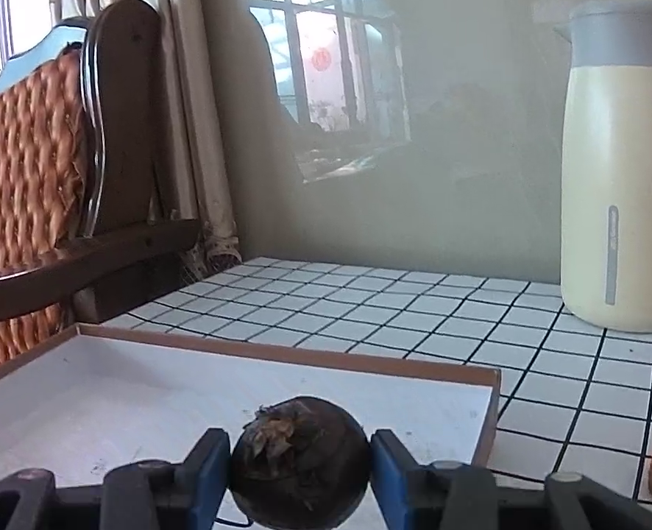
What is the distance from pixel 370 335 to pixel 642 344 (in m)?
0.230

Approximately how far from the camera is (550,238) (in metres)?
0.565

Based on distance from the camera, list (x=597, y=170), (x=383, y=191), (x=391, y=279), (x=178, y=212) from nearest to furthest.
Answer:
(x=597, y=170) < (x=391, y=279) < (x=383, y=191) < (x=178, y=212)

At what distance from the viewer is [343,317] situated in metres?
0.515

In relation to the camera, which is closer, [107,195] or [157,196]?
[107,195]

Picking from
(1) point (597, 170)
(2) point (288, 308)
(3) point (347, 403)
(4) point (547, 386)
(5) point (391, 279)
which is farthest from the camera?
(5) point (391, 279)

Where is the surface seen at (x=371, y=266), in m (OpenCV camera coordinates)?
(0.058, 0.002, 0.709)

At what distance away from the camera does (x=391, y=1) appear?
0.601m

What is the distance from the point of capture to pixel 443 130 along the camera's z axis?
60.9 centimetres

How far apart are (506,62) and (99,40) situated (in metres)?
0.516

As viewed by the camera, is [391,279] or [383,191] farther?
[383,191]

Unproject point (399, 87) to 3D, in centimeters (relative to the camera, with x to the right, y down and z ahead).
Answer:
(8.8, -21.1, 62.6)

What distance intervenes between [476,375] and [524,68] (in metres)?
0.391

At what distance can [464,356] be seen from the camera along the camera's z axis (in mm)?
409

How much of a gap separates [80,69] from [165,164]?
0.193 m

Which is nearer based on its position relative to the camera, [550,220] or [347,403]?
[347,403]

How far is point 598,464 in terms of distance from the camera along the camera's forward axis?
0.851 feet

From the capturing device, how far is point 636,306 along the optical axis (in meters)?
0.395

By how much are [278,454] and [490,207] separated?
530 millimetres

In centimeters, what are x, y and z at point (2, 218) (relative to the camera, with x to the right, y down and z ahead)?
(-54.0, -8.8, 80.9)

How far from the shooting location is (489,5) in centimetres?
53.7

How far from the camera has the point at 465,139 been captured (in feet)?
1.961

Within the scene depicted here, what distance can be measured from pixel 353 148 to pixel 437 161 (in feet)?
0.375
